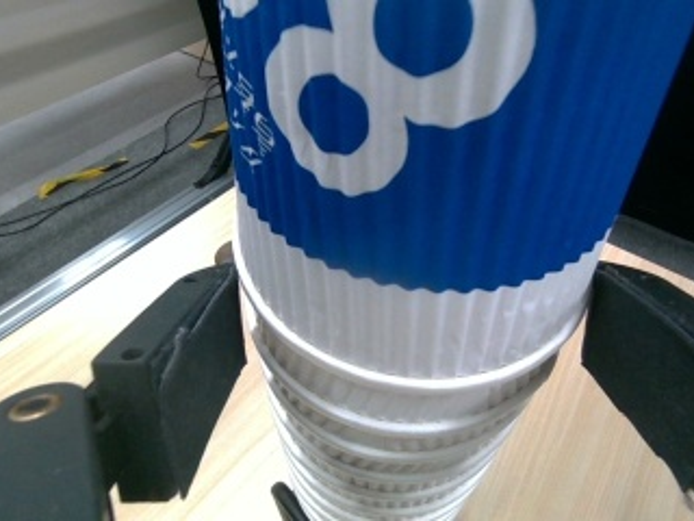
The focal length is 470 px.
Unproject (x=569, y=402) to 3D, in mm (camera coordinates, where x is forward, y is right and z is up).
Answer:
(366, 178, -114)

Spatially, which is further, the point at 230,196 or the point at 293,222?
the point at 230,196

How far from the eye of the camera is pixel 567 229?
60mm

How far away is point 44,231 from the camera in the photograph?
55.32 inches

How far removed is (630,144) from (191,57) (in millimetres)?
2388

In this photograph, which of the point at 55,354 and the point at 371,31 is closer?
the point at 371,31

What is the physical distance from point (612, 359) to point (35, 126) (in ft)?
6.857

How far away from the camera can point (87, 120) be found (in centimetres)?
179.2

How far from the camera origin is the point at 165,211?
1474 mm

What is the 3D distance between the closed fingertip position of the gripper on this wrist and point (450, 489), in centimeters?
5.1

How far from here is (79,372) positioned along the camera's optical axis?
0.386 meters

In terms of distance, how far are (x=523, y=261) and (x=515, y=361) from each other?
0.021 m

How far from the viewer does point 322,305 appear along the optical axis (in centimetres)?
7.0

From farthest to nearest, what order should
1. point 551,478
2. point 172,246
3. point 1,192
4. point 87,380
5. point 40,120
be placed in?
point 40,120 > point 1,192 > point 172,246 > point 87,380 > point 551,478

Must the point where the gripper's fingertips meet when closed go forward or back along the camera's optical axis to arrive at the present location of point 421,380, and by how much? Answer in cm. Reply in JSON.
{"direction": "back", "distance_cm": 4.0}

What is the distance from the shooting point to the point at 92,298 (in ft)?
1.432

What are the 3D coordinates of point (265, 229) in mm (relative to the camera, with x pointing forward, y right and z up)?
(70, -12, 5)

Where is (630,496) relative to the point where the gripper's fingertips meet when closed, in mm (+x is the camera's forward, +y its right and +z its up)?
(206, 184, -158)

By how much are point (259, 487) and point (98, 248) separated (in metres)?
1.231

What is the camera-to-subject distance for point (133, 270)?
0.461 meters

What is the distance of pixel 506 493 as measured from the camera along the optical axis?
320 millimetres

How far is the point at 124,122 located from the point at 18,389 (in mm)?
1659

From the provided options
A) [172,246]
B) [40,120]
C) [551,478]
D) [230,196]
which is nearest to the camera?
[551,478]

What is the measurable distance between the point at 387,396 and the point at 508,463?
12.10 inches

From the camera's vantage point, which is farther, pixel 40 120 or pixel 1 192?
pixel 40 120

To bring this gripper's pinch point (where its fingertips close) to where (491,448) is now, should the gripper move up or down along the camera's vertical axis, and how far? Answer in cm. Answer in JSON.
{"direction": "down", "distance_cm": 3.4}

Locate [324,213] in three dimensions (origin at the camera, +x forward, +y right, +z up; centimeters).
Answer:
(6.0, -0.3, 0.6)
